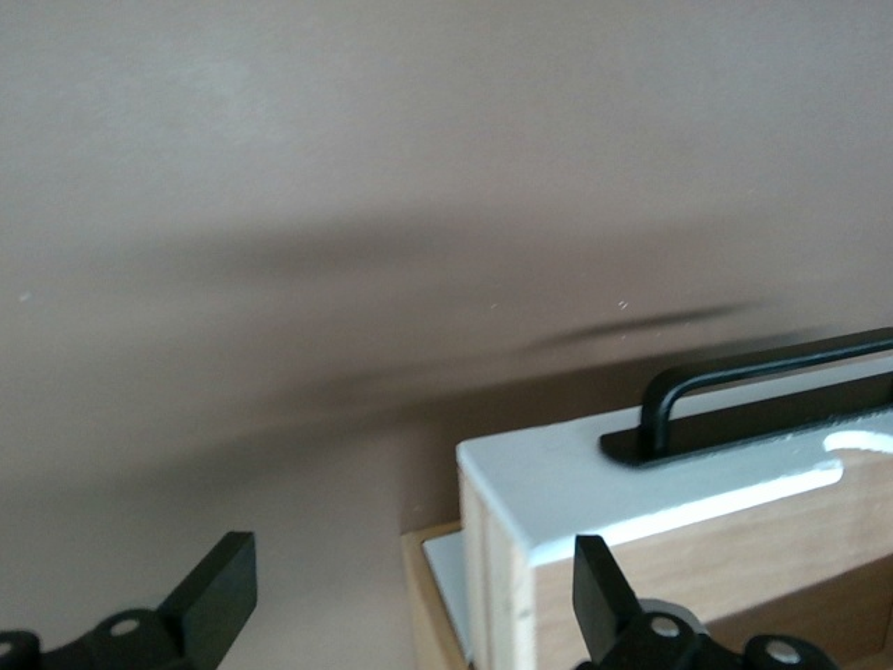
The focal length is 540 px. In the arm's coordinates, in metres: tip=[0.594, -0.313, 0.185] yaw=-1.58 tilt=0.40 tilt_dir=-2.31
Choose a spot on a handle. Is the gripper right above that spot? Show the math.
Handle: pixel (674, 383)
Going straight down, the gripper lands at: (341, 342)
Error right in the image ~ 0.128 m
Error up in the image ~ 0.015 m (measured in the arm's xy plane; from this camera angle, the point appears below the landing spot)
Image right, in the arm's axes = (cos(yaw), sin(yaw)) = (cos(-1.58), sin(-1.58)) = (-0.009, -1.000)
Image up, in the arm's axes = (-sin(yaw), cos(yaw)) = (1.000, -0.009)
Move = error right * image right + error up * image up = 0.128 * (-0.009, -1.000) + 0.015 * (1.000, -0.009) = (0.014, -0.128) m
Goal = tip + move = (0.594, -0.313) + (0.014, -0.128) = (0.608, -0.441) m
Length of the move = sqrt(0.014**2 + (-0.128)**2) = 0.129 m
Lined up (within 0.02 m)? 0.129 >= 0.02, so no
